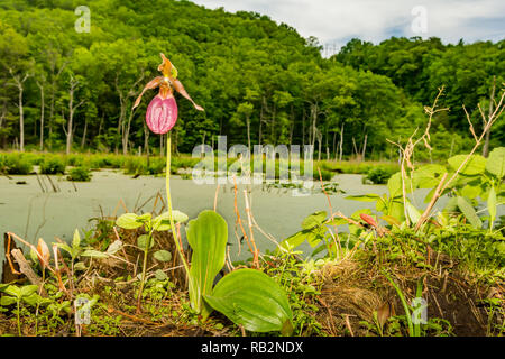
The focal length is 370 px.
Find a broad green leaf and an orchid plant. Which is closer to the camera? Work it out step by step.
Broad green leaf: pixel (205, 256), depth: about 51.1 cm
Orchid plant: pixel (166, 122), depth: about 41.9 cm
Comparison: 41.9 < 51.1
Closer to the camera: orchid plant
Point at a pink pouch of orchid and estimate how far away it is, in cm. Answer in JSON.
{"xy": [162, 114], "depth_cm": 42.3}
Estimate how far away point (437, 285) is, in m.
0.563
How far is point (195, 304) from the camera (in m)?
0.528
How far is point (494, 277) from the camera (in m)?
0.589
